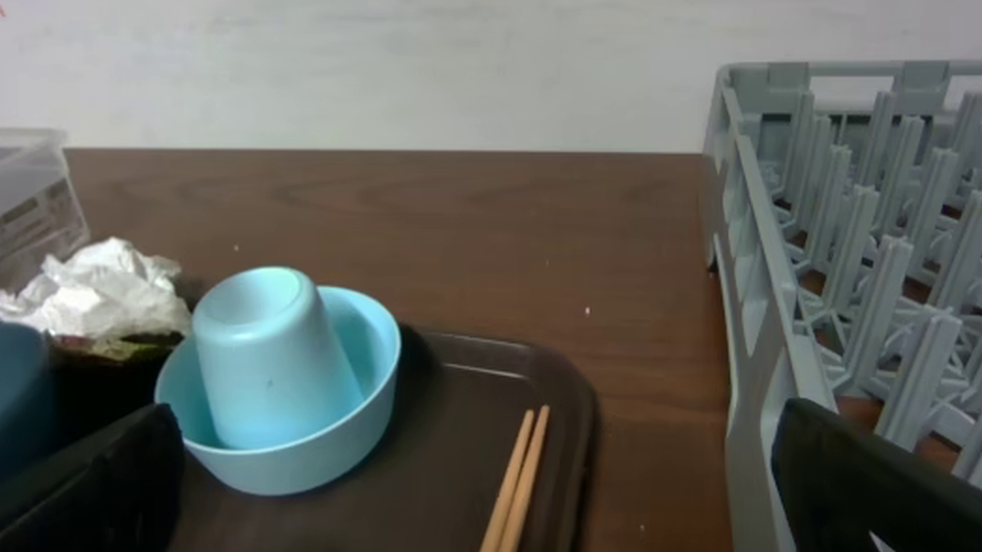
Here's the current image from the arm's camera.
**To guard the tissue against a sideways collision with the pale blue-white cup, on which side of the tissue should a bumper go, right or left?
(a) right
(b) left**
(a)

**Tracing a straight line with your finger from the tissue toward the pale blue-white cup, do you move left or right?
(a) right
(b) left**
(a)

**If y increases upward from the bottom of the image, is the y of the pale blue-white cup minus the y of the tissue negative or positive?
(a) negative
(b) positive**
(a)

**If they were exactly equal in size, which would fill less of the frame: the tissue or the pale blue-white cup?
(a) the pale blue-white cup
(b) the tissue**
(b)

